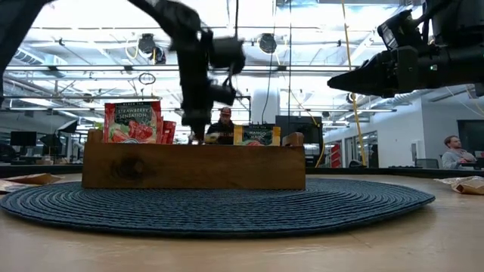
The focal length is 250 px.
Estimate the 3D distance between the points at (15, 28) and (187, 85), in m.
0.286
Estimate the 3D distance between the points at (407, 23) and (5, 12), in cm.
60.0
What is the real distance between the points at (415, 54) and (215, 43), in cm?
33.7
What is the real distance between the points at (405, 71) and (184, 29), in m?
0.371
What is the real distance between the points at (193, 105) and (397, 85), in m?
0.353
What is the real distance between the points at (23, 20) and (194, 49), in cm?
28.3
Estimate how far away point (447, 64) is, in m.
0.327
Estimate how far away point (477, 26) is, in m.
0.326
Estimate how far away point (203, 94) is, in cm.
49.9
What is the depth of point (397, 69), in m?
0.289
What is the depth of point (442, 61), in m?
0.329
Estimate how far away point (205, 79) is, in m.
0.493
